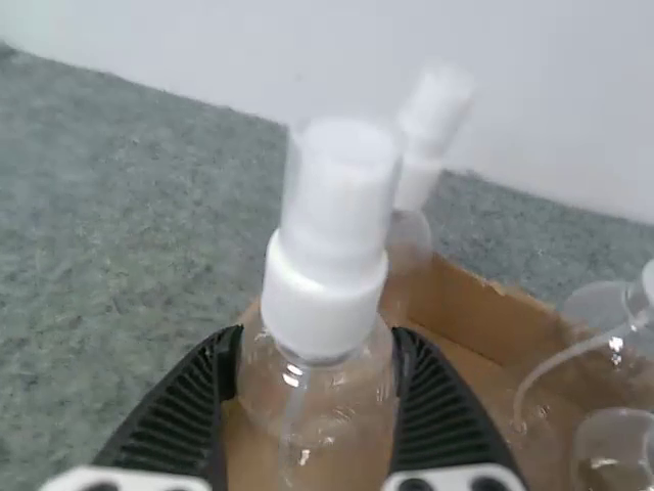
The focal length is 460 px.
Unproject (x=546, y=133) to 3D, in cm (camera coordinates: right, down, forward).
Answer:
(19.8, -10.6, 43.4)

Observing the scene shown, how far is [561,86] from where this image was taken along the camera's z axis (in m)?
0.404

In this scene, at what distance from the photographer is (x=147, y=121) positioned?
447 millimetres

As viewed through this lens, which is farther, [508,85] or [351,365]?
[508,85]

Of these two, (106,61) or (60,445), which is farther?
(106,61)

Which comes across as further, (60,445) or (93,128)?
(93,128)

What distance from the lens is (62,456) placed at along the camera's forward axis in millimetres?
238

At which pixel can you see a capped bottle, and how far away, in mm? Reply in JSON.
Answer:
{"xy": [318, 410], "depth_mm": 121}

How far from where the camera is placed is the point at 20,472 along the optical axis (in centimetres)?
23.0

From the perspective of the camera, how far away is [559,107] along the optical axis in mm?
416

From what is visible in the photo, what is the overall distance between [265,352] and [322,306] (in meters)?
0.026

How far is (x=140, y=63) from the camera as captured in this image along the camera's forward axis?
1.612 ft

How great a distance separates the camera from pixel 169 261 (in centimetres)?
33.4

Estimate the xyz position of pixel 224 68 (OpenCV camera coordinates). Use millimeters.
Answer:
(-113, -182, 472)

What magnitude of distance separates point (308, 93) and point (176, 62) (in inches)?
5.61

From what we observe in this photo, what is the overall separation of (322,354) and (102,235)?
0.286 m

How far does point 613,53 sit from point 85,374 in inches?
17.79

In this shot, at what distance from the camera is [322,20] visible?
0.419 m
